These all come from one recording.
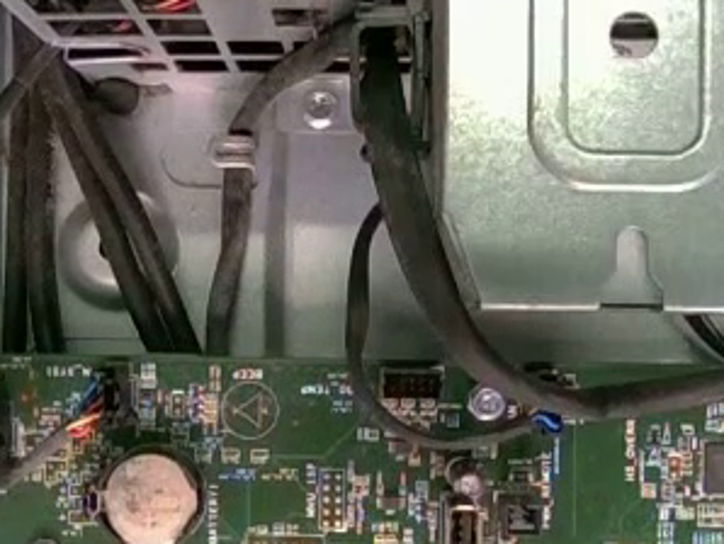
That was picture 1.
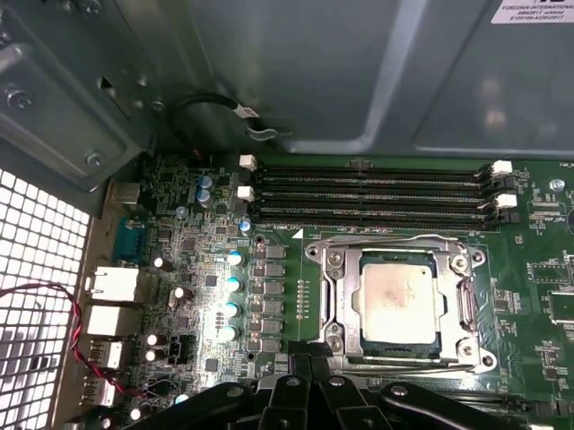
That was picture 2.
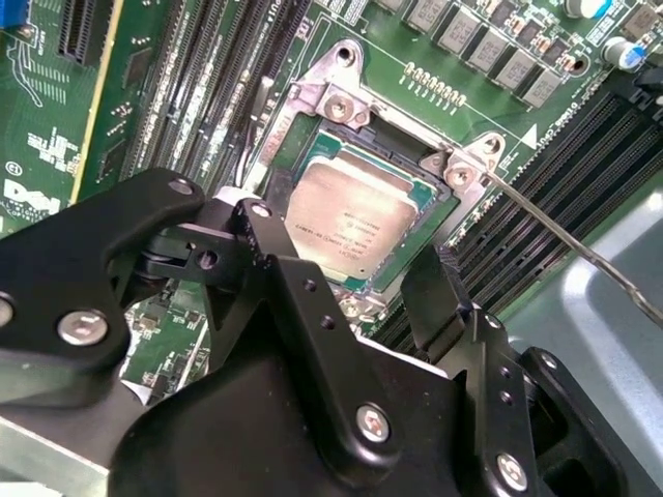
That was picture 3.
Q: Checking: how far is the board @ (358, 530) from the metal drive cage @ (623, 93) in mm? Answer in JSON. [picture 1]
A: {"value_mm": 115}
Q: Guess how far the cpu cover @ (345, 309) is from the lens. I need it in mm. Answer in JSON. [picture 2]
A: {"value_mm": 192}
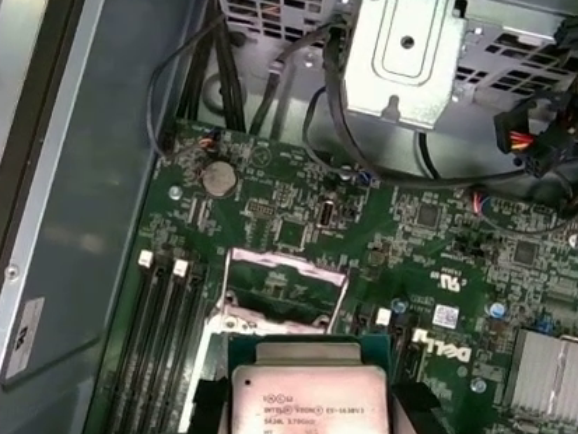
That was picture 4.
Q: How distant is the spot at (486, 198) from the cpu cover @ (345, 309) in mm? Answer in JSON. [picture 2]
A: {"value_mm": 106}
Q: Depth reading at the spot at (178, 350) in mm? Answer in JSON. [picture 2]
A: {"value_mm": 192}
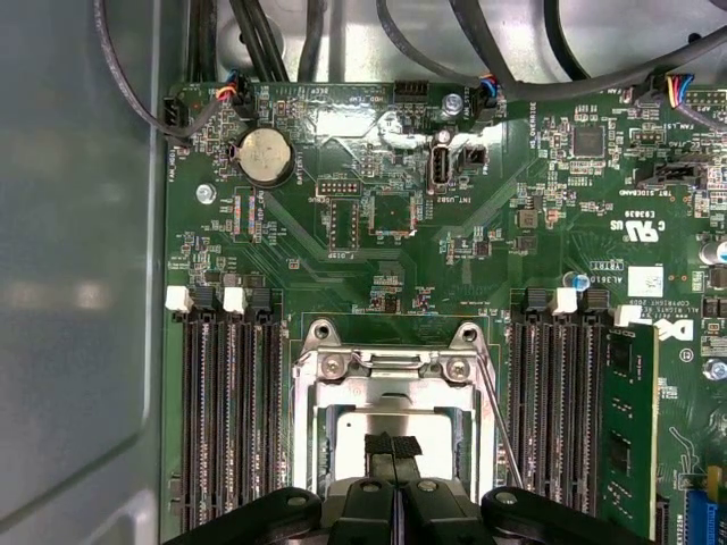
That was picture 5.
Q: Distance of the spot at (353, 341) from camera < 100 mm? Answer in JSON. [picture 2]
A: {"value": false}
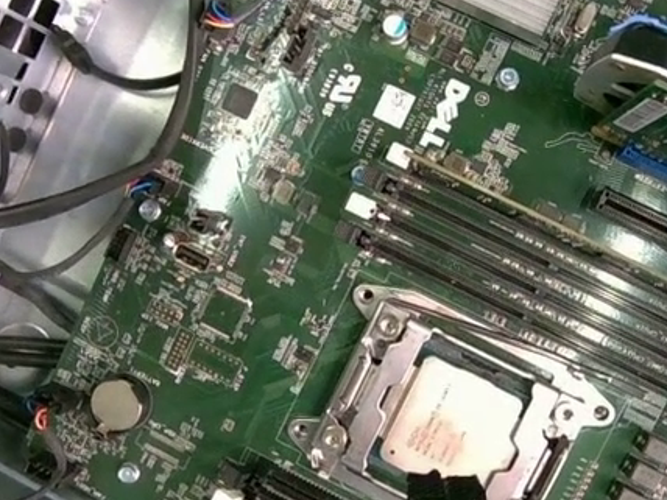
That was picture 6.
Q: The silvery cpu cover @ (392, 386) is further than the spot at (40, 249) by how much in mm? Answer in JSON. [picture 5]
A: {"value_mm": 49}
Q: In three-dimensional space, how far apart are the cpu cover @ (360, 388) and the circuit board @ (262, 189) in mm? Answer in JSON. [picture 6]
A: {"value_mm": 81}
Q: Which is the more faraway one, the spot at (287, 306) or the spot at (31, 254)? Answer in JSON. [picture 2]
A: {"value": "spot at (287, 306)"}
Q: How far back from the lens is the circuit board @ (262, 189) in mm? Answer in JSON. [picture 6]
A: {"value_mm": 232}
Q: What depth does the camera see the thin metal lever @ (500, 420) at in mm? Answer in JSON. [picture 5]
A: {"value_mm": 167}
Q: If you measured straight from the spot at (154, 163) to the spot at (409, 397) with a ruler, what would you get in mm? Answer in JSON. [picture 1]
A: {"value_mm": 82}
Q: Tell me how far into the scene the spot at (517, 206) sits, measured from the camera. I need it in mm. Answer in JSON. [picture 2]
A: {"value_mm": 194}
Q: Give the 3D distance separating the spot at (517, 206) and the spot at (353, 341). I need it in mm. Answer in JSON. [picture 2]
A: {"value_mm": 117}
